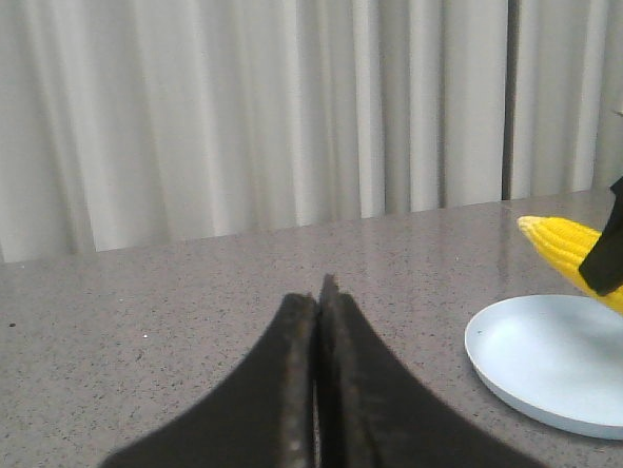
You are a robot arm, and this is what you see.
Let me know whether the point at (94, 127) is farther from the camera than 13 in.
yes
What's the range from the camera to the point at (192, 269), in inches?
27.2 in
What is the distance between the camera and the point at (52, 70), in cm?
70.6 cm
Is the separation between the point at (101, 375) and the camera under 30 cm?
no
